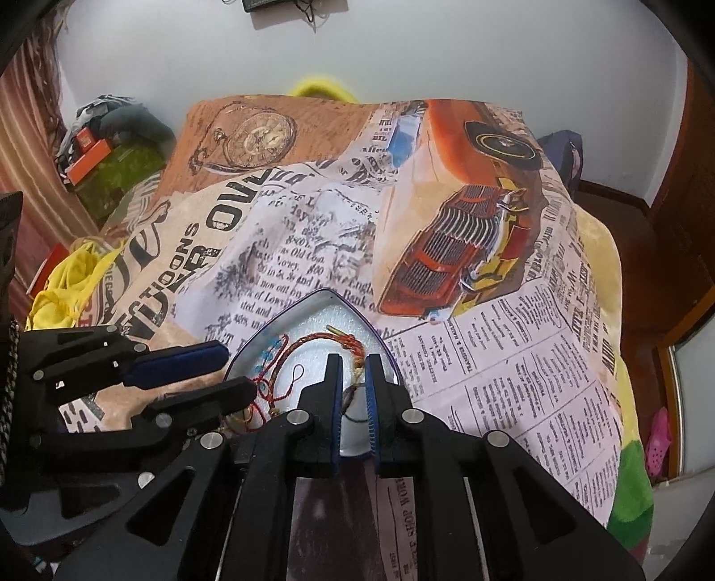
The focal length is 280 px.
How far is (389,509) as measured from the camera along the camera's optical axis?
0.362ft

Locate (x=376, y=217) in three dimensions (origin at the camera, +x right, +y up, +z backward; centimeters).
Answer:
(2.3, 6.6, -22.4)

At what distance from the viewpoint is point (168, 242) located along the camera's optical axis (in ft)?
0.832

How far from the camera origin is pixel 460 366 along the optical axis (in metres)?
0.153

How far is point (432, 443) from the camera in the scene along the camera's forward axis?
0.212 ft

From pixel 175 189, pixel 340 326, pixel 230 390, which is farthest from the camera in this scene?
pixel 175 189

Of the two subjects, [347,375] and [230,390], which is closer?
[230,390]

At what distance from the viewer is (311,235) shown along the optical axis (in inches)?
8.64

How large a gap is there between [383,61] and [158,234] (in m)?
1.136

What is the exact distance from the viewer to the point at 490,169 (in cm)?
33.7

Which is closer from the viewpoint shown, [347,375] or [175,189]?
[347,375]

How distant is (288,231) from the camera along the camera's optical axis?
22.0cm

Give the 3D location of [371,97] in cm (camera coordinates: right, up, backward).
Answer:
(10.0, 87.8, -98.7)

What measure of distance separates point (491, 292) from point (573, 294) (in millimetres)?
84

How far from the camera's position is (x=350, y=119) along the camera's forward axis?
1.654 feet

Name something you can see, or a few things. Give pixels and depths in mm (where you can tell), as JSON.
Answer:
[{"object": "braided red-and-gold bracelet", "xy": [313, 342]}, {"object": "purple heart-shaped tin", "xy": [328, 291], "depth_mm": 167}]

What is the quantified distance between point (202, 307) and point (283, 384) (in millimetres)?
96

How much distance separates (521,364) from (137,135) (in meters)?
1.811
